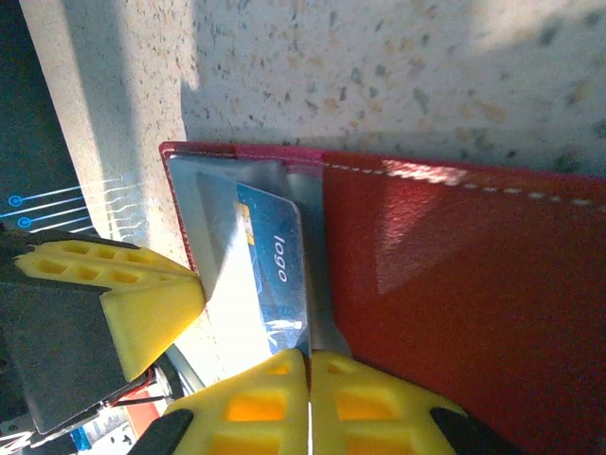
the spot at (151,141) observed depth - 191 millimetres
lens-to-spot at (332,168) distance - 75 millimetres
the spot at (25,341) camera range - 116 millimetres
